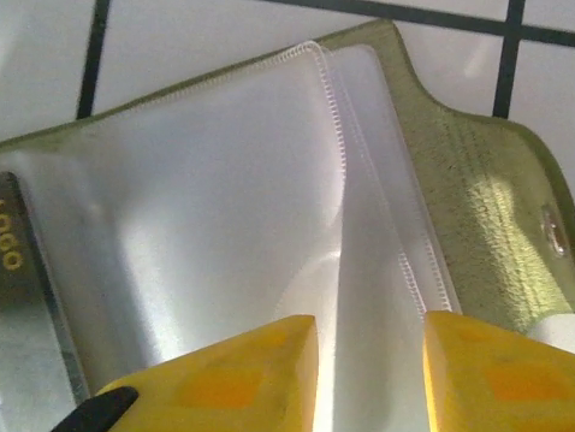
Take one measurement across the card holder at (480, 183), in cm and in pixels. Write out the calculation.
True span ≈ 12.5 cm
Opposite edges: (44, 350), (563, 176)
Span in pixels = √((563 − 44)² + (350 − 176)²) = 547 px
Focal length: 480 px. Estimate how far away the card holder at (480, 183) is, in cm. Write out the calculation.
Distance = focal length × true span / span in pixels = 480 × 12.5 / 547 = 11.0 cm
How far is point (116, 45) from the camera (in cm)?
11.5
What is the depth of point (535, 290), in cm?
11.0
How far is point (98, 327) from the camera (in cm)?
11.0
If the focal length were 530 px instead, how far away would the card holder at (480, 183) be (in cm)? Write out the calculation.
Distance = focal length × true span / span in pixels = 530 × 12.5 / 547 = 12.1 cm
